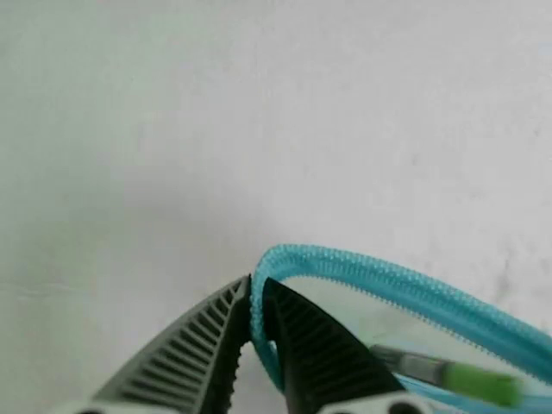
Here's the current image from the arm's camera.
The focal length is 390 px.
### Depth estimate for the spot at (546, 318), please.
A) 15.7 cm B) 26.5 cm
B

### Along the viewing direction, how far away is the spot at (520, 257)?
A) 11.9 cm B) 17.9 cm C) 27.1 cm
C

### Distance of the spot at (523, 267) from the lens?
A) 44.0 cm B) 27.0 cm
B

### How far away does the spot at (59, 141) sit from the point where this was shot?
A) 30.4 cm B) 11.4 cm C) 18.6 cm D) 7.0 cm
A

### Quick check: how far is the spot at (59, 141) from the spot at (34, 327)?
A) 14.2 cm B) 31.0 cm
A

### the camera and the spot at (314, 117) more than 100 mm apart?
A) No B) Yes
B

